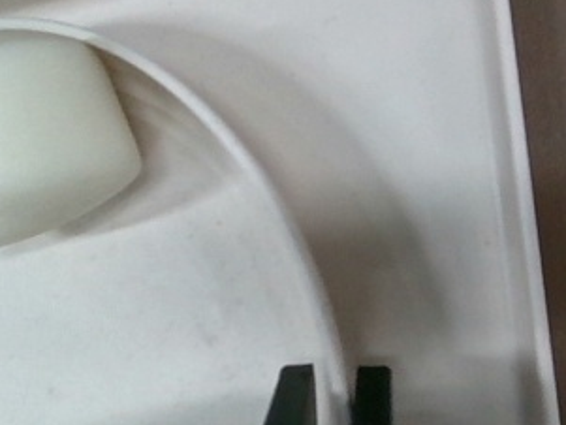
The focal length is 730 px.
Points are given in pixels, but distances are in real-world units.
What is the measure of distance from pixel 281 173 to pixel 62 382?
8.7 centimetres

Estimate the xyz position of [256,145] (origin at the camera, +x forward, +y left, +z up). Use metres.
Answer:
(0.182, 0.006, 0.017)

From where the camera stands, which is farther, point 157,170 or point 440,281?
point 157,170

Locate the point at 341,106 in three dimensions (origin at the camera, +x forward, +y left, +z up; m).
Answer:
(0.171, -0.014, 0.025)

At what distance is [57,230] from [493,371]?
123mm

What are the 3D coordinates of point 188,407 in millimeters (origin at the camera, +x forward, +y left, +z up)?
(195, 23, -49)

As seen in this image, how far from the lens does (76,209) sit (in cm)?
18.3

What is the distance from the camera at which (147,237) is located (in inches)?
7.78

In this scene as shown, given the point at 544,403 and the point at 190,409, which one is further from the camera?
the point at 190,409

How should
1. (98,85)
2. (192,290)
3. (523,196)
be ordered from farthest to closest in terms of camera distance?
(192,290), (98,85), (523,196)

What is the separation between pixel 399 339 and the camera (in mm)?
168

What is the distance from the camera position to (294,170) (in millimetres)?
178

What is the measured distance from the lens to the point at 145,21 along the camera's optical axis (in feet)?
0.647

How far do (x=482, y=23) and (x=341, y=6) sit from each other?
0.116ft

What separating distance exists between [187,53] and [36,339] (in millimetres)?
91

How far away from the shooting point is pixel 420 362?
0.543 ft

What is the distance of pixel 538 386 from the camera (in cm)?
15.2

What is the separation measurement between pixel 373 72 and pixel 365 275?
0.155 ft

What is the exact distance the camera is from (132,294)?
7.90 inches

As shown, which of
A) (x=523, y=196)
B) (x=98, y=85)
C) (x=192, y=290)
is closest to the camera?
(x=523, y=196)

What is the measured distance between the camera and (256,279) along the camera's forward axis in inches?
7.23

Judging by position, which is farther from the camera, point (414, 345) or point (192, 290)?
point (192, 290)

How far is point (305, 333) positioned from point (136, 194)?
0.193ft
